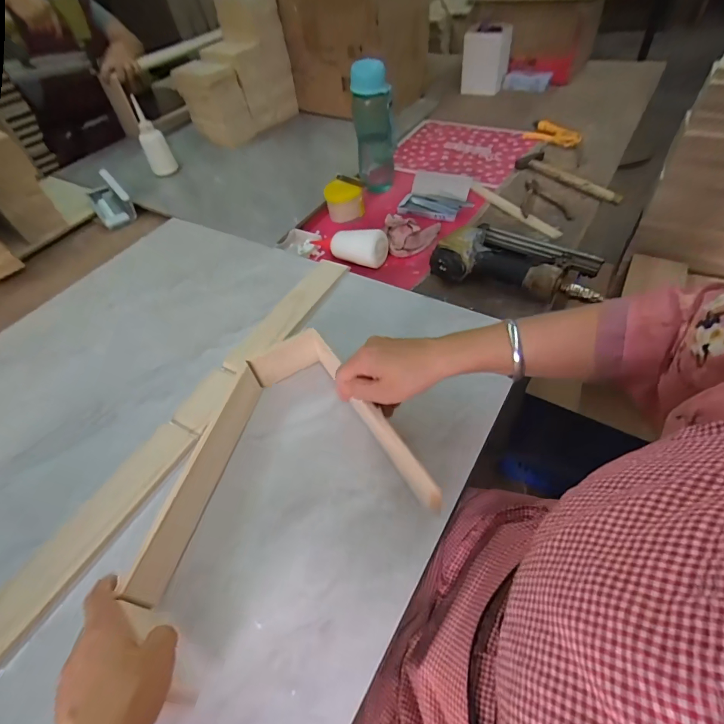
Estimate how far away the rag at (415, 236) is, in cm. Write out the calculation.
Opposite edges: (383, 230), (440, 230)
Physical size across the line of sight ~ 10.5 cm
Size in pixels = 440 - 383 = 57 px
Focal length ~ 400 px
Distance = focal length * physical size / size in pixels = 400 * 10.5 / 57 = 73.7 cm
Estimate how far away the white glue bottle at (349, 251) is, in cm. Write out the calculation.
Opposite edges: (309, 242), (388, 242)
Physical size across the line of sight ~ 14.6 cm
Size in pixels = 388 - 309 = 79 px
Distance = focal length * physical size / size in pixels = 400 * 14.6 / 79 = 73.9 cm
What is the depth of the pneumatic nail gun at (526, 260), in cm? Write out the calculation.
Opposite edges: (430, 258), (604, 298)
Physical size across the line of sight ~ 28.9 cm
Size in pixels = sqrt((604 - 430)**2 + (298 - 258)**2) = 179 px
Distance = focal length * physical size / size in pixels = 400 * 28.9 / 179 = 64.6 cm
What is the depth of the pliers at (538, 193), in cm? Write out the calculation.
Opposite edges: (520, 208), (567, 208)
Physical size across the line of sight ~ 9.4 cm
Size in pixels = 567 - 520 = 47 px
Distance = focal length * physical size / size in pixels = 400 * 9.4 / 47 = 80.0 cm
